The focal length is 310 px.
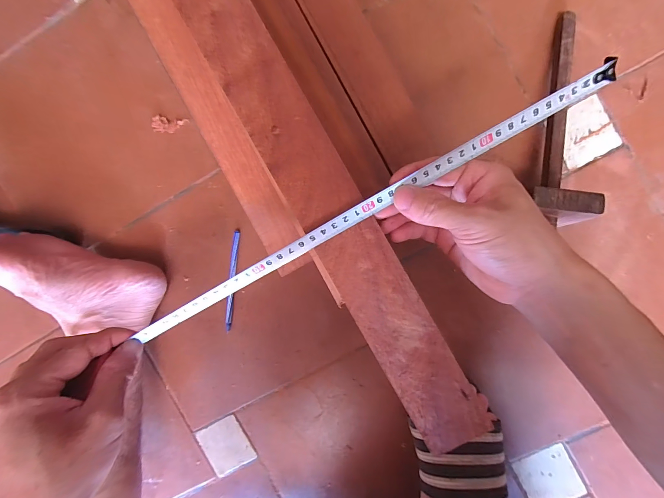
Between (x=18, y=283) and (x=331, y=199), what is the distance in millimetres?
390

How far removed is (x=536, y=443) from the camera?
40.3cm

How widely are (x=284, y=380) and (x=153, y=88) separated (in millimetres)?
444

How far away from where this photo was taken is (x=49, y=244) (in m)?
0.410

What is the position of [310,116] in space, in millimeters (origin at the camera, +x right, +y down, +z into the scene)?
(-17, -105, 244)

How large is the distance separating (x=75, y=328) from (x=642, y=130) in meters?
0.729

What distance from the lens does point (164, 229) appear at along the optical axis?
43.7cm

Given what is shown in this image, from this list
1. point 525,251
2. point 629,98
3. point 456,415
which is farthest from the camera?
point 629,98

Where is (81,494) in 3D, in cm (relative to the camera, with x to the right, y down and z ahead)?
(-15.2, 14.9, 18.7)

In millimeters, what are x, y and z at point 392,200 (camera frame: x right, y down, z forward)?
(47, -38, 241)

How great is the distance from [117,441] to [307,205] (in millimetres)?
211

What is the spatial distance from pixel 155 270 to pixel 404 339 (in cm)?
34.3

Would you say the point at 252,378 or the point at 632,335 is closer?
the point at 632,335

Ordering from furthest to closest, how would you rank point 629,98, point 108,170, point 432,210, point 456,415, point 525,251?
point 108,170, point 629,98, point 456,415, point 432,210, point 525,251

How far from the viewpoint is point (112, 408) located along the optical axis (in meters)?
0.212

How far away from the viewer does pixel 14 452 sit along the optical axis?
0.590 feet

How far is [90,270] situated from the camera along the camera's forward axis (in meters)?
0.387

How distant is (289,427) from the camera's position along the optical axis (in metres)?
0.434

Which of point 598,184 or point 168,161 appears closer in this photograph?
point 598,184

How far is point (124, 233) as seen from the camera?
442mm

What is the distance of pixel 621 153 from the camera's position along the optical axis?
1.214 feet

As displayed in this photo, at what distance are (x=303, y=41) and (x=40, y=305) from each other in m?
0.441

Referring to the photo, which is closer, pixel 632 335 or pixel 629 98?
pixel 632 335
